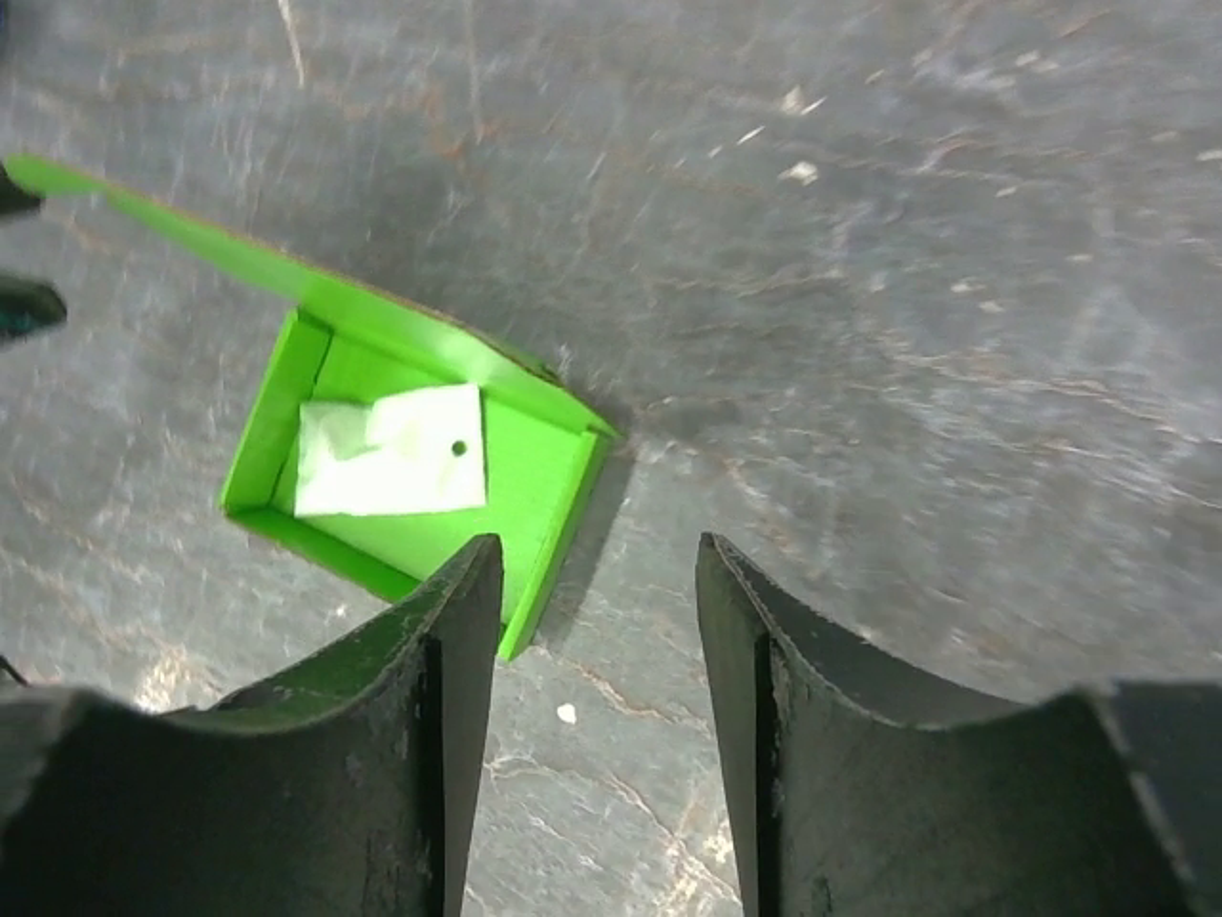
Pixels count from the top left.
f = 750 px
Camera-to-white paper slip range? 10.9 inches
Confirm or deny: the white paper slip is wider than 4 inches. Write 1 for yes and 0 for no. 0
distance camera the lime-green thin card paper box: 11.4 inches
